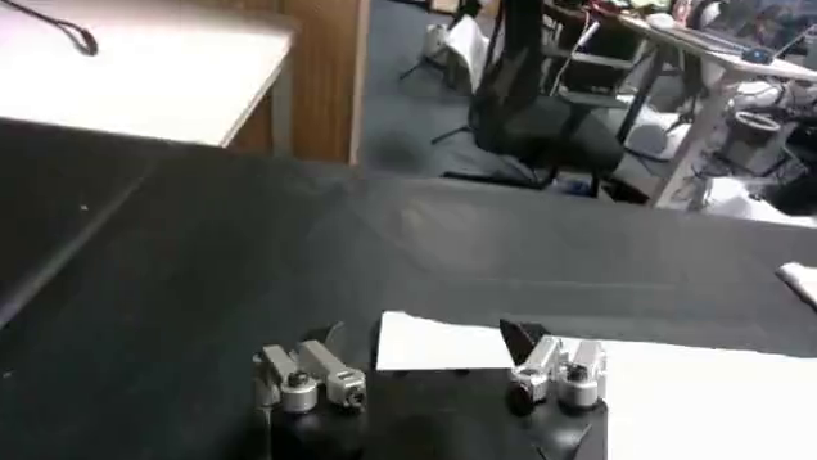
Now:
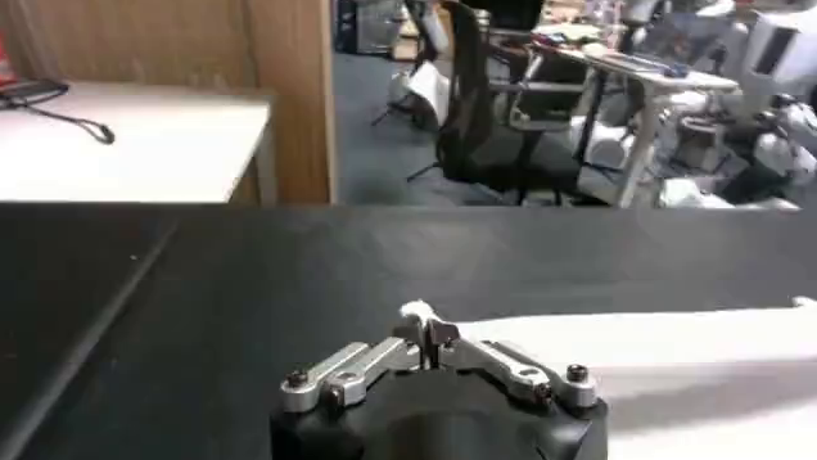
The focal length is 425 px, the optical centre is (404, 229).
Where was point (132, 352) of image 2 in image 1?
[45, 356]
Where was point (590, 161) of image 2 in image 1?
[629, 146]
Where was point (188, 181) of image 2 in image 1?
[179, 113]
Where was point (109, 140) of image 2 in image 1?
[92, 51]
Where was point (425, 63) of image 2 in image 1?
[465, 17]
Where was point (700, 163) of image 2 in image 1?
[746, 164]
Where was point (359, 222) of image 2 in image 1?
[387, 194]
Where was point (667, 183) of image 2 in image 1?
[712, 180]
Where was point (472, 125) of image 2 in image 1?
[512, 89]
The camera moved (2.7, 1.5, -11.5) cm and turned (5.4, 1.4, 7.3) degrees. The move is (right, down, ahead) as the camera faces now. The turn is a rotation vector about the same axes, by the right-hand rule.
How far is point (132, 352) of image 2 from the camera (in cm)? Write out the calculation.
Match in image 1: (45, 356)
Lens distortion: small
With the camera's turn undone = (45, 356) rotated by (-5.4, -1.4, -7.3) degrees = (35, 453)
Disparity in y = 453 − 352 = 101 px
Pixels from centre = 453 − 229 = 224 px
Depth = (focal length × move down − pixels from centre × move ahead) ÷ disparity = (425 × 1.5 − 224 × (-11.5)) ÷ 101 = (637.5 − (-2576)) ÷ 101 = 3213.5 ÷ 101 = 31.8 cm
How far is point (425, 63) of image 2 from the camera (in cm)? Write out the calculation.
Match in image 1: (465, 17)
Lens distortion: small
With the camera's turn undone = (465, 17) rotated by (-5.4, -1.4, -7.3) degrees = (428, 60)
Disparity in x = 428 − 425 = 3 px, too small to triangulate
Depth by eye ≈ 347.5 cm
